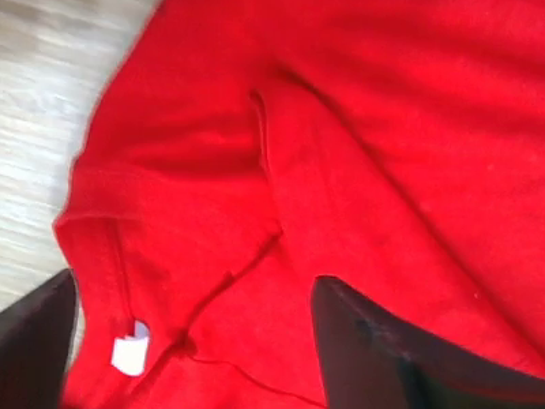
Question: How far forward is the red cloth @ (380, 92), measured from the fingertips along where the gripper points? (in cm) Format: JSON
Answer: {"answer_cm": 8}

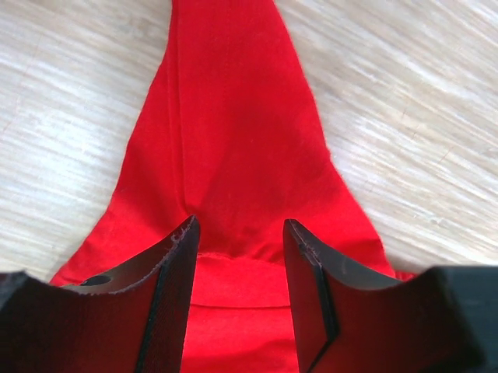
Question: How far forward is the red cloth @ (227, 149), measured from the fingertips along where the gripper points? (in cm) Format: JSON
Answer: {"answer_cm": 3}

